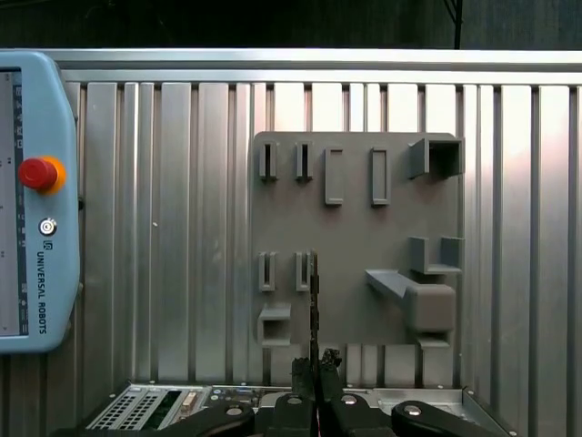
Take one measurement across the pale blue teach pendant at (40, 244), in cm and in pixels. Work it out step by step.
Actual size ≈ 28.7 cm
Endpoints: (40, 53), (40, 351)
Size in pixels = 351 - 53 = 298 px
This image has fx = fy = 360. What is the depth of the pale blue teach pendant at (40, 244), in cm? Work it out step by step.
Distance from the camera = focal length × actual size / size in pixels = 360 × 28.7 / 298 = 34.7 cm
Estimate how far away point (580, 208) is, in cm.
37.1
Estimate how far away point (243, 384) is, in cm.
36.8
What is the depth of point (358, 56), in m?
0.372
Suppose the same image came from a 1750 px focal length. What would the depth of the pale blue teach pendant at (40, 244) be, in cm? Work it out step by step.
Distance from the camera = focal length × actual size / size in pixels = 1750 × 28.7 / 298 = 168.5 cm
